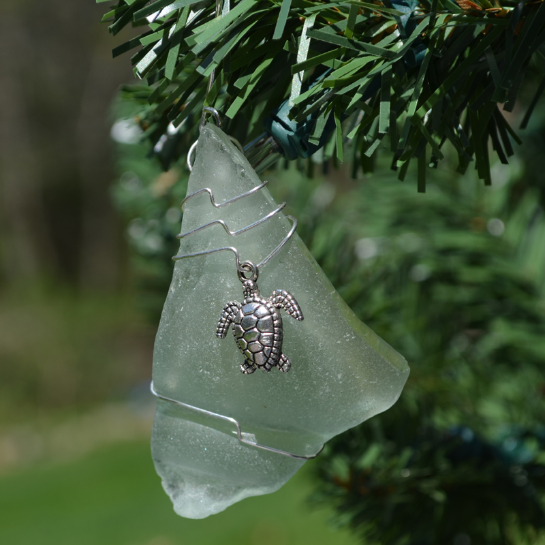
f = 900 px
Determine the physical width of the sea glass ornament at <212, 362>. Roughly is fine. 5 cm
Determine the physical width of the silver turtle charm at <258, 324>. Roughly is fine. 2 cm
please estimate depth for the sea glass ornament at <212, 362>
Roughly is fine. 19 cm
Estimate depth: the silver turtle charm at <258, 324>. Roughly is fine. 18 cm
